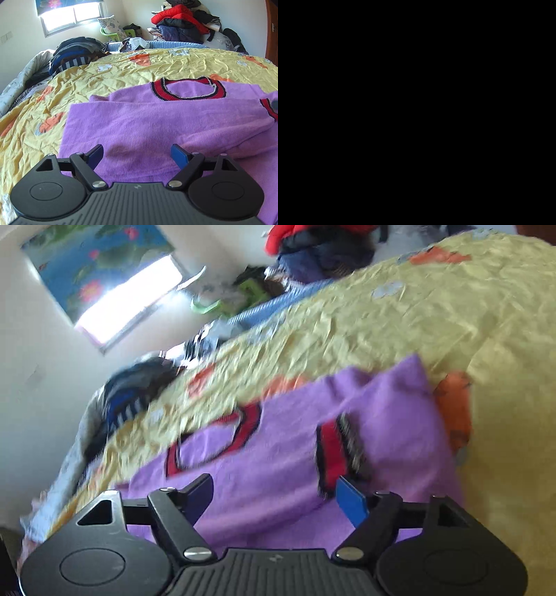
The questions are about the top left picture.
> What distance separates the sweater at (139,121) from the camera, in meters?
0.193m
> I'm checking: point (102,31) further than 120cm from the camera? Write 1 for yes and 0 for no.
1
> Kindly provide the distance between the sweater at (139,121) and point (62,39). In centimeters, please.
206.6cm
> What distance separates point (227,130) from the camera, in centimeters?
15.1cm
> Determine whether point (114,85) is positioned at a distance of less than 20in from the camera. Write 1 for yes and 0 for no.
1
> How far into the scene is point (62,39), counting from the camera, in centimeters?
147.6cm
